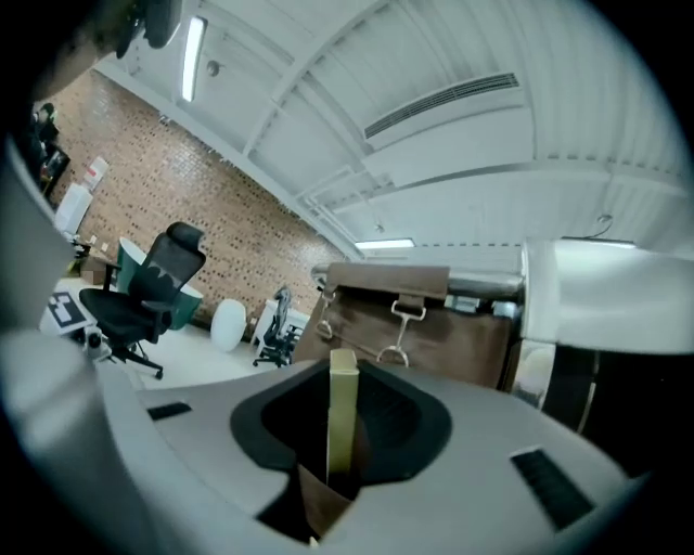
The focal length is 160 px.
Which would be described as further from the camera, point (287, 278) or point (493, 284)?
point (287, 278)

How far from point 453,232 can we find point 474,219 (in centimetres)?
46.3

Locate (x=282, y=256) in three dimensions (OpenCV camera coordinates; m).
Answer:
(-1.196, -0.377, 2.946)

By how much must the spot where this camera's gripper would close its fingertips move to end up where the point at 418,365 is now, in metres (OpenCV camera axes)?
(0.071, 0.027, 0.022)

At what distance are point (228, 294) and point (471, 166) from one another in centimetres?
360.6

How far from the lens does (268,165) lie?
252.9cm

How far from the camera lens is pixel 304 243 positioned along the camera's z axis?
3240mm

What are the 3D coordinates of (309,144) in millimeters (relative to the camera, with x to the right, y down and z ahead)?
(-531, -1915, 1972)

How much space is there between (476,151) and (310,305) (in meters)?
3.535

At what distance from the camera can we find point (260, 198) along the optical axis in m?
2.573

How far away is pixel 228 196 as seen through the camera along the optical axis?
2192 mm

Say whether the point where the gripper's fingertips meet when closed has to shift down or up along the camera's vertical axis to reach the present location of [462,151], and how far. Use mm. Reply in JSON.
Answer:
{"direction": "up", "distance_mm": 1200}

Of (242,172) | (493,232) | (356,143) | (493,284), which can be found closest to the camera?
(493,284)

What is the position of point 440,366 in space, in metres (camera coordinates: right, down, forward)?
(0.080, 0.077, 0.117)

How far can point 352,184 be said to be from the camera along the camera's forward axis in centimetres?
237.6

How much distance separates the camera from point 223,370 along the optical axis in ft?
4.943

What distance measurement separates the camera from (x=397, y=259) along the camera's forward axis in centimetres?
370.0

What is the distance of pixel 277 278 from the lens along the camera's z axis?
9.511 feet

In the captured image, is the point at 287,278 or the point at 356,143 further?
the point at 287,278

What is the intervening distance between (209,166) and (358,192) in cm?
250.2

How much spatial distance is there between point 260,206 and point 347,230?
1.761m

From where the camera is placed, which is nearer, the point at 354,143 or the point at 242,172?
the point at 354,143

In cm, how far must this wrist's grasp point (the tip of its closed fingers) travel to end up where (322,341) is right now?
11.8

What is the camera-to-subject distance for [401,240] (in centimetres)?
246.2

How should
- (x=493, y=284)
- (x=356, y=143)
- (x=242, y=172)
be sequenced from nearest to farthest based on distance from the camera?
(x=493, y=284)
(x=356, y=143)
(x=242, y=172)

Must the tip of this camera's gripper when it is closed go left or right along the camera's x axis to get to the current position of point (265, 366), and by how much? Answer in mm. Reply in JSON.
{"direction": "left", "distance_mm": 1134}

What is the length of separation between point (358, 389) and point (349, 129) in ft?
7.994
